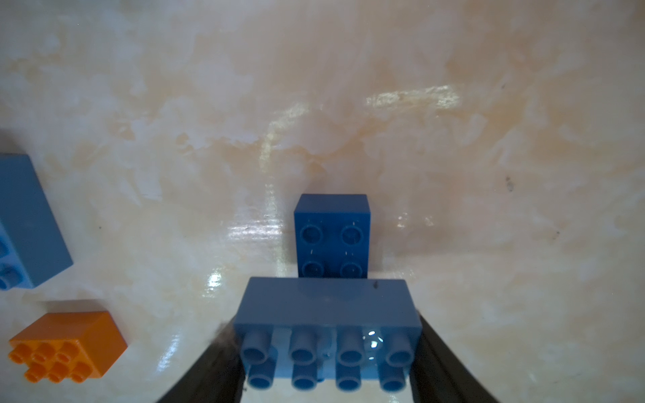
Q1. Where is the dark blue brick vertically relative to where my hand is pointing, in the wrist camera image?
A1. Around 3.1 centimetres up, I think.

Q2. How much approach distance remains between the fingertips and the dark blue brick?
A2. Around 1.5 centimetres forward.

